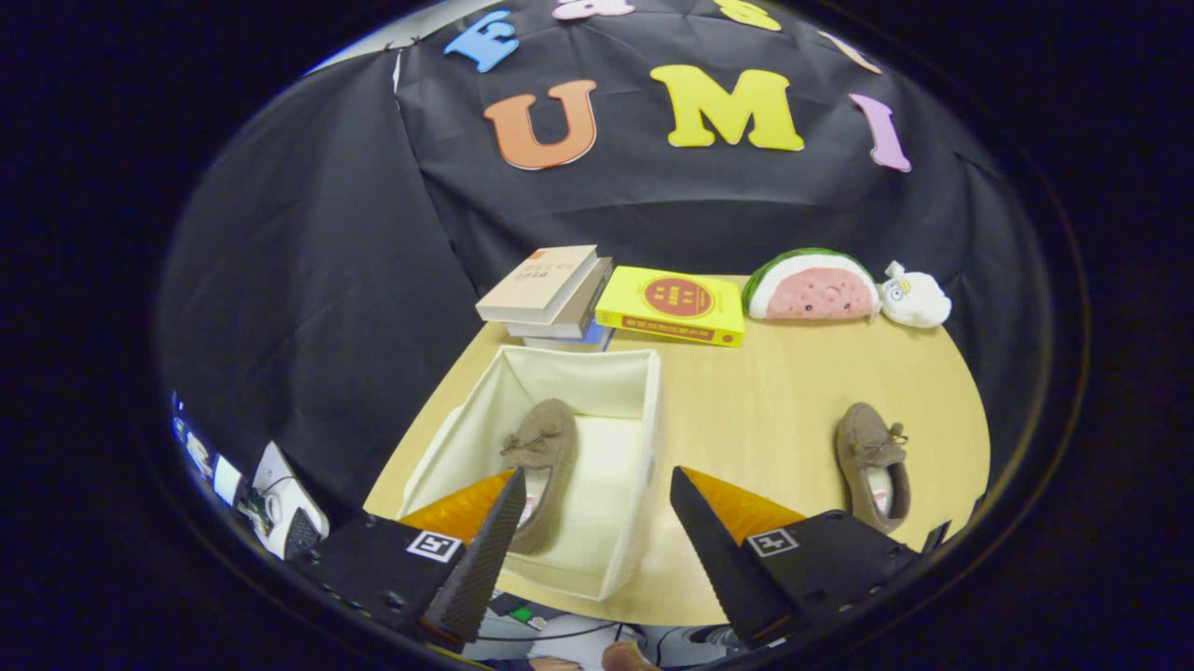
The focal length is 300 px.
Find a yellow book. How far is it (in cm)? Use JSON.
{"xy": [673, 304], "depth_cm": 53.7}
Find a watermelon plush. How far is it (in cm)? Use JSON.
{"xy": [810, 287], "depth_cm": 45.6}
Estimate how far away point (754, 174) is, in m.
0.58
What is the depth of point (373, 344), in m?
0.71
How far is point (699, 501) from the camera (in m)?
0.10
